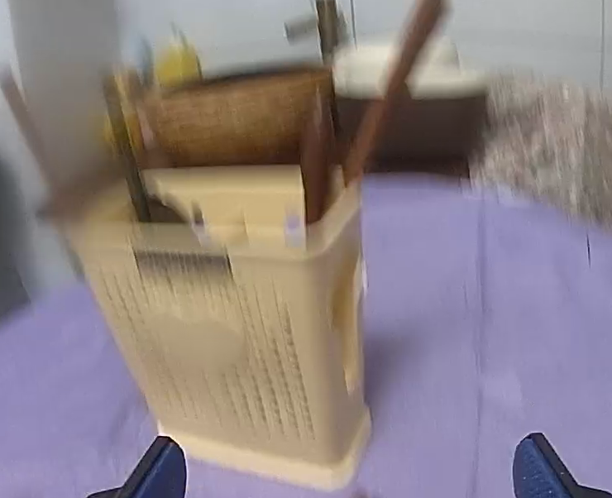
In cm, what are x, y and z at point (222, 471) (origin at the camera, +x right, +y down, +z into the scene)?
(-5.2, 13.1, 28.1)

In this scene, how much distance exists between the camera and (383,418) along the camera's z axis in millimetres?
302

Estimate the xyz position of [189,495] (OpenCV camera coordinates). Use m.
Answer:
(-0.071, 0.141, 0.266)

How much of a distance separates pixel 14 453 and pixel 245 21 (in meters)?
1.07

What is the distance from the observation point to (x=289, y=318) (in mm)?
210

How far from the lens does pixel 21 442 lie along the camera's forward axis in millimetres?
315

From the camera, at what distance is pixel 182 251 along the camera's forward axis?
21.2 cm

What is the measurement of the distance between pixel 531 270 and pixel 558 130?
0.36 metres

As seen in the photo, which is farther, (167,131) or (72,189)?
(72,189)

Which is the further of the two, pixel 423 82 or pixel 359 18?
pixel 359 18

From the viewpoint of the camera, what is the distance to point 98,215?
0.855ft

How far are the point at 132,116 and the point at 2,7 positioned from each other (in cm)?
42.9

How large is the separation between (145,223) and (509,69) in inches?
41.31

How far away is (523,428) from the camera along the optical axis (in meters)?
0.28

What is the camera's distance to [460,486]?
0.811 ft

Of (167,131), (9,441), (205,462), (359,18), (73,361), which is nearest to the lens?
(205,462)

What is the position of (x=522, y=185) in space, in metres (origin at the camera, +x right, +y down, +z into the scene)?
(0.321, -0.101, 0.712)

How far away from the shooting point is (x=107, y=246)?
228mm

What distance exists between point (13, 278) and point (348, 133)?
0.81 m

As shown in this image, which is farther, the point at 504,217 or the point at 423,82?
the point at 423,82

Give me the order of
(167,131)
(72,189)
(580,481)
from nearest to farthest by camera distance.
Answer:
1. (580,481)
2. (167,131)
3. (72,189)

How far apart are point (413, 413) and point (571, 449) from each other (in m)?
0.10

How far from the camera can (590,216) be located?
69.3 cm
